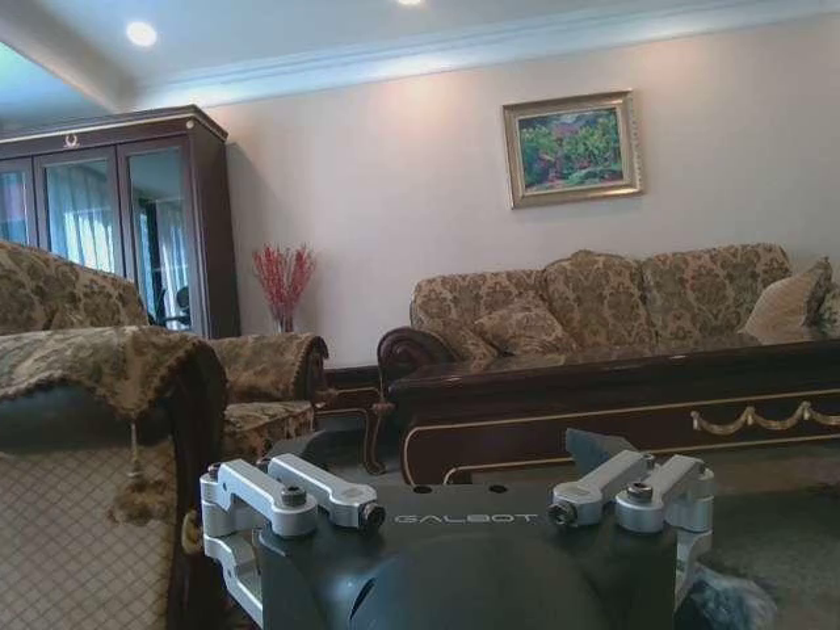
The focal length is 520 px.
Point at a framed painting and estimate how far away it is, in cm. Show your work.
Location: (572, 147)
Opposite edges: (507, 157), (636, 141)
Size in the image = √((636 − 507)² + (157 − 141)²) = 130 px
True size ≈ 78.4 cm
Distance from the camera = focal length × true size ÷ size in the image = 520 × 78.4 ÷ 130 = 313.6 cm
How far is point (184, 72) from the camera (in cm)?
339.0
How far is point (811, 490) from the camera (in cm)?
163.2
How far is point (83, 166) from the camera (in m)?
3.027
